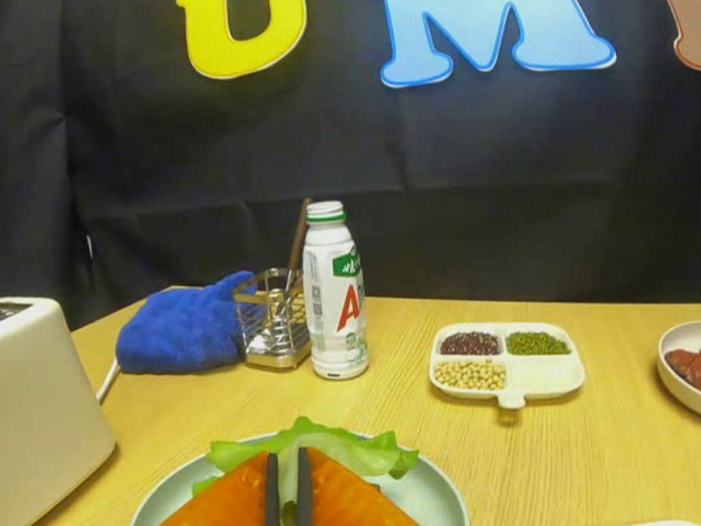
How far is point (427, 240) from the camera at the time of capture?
655mm

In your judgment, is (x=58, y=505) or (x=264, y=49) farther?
(x=264, y=49)

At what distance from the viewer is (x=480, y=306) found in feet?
2.028

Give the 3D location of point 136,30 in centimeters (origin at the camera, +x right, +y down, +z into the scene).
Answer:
(-44.9, -61.1, 73.9)

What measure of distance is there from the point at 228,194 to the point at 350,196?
0.800 ft

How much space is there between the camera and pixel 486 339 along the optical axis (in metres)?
0.479

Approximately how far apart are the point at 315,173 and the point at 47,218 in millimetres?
718

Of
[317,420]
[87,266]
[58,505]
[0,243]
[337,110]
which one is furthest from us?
[87,266]

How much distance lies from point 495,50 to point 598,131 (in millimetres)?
194

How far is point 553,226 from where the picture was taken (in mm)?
580

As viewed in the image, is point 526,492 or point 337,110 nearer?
point 526,492

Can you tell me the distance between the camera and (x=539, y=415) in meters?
0.340

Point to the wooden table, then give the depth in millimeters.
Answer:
(594,441), 286 millimeters

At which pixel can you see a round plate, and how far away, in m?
[444, 497], 0.223 m

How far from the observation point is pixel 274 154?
714 millimetres

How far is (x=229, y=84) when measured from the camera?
0.707 meters

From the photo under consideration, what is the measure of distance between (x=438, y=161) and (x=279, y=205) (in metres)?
0.287

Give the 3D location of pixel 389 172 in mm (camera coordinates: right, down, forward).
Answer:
(63, -159, 647)

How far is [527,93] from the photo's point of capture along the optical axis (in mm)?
532
